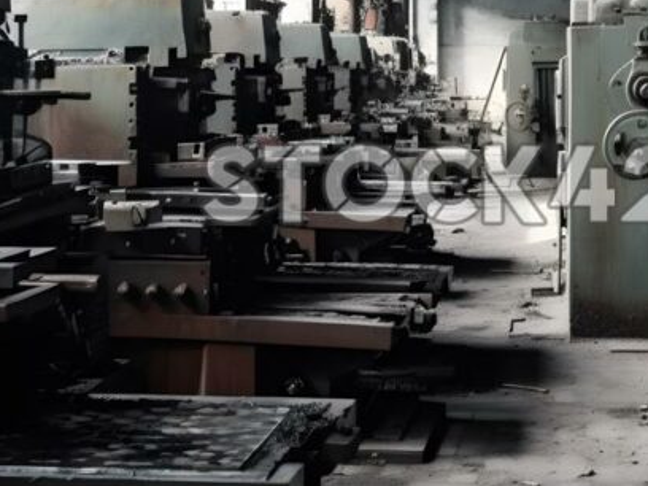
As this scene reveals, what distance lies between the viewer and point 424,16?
1896 cm

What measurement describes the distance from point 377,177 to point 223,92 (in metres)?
1.41

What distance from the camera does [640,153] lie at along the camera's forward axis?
19.7 feet

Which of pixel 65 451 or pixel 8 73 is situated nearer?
pixel 65 451

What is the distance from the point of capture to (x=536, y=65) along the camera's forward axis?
12338mm

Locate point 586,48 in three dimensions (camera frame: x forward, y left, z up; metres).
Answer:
(5.99, -1.14, 0.84)

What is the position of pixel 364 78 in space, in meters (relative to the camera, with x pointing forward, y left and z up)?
(10.79, -0.31, 1.27)

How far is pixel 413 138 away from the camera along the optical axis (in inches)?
410

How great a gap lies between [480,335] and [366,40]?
17.6 ft

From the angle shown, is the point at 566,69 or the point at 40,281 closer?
the point at 40,281

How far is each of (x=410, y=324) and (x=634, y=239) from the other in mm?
1984

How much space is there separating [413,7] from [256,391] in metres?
15.1

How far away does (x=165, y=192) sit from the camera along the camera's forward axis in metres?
4.82

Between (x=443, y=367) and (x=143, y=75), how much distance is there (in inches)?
57.9

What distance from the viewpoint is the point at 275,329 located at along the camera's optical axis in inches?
169

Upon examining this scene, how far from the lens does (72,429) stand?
9.45 ft

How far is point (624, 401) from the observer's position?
5230 mm

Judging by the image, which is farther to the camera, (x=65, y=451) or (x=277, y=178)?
(x=277, y=178)

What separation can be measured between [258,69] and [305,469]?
4.34m

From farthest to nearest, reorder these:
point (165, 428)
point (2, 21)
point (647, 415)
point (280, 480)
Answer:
point (647, 415) > point (2, 21) > point (165, 428) > point (280, 480)

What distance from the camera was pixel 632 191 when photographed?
6091 mm

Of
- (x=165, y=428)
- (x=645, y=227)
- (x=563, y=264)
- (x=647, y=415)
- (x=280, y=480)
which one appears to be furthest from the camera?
(x=563, y=264)

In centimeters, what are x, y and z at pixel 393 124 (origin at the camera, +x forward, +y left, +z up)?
(969, -48, 82)
